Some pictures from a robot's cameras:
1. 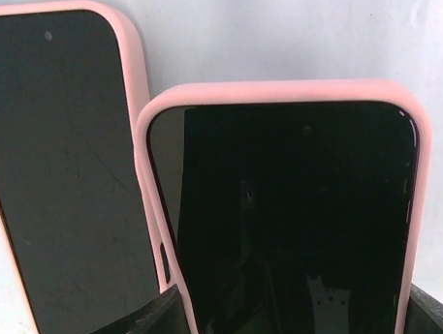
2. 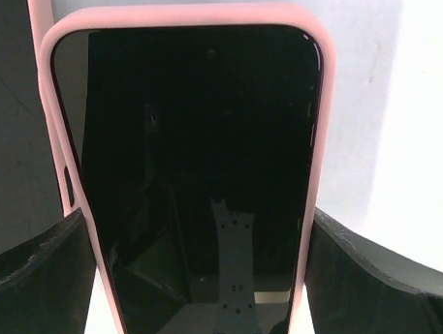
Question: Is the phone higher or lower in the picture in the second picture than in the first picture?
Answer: higher

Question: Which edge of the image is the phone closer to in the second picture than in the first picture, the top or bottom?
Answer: top

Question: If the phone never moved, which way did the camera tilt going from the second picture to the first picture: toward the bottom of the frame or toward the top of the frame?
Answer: toward the top of the frame

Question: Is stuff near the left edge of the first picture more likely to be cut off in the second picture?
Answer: yes

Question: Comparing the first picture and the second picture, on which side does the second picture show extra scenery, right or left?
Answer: right

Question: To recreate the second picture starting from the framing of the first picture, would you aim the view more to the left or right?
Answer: right

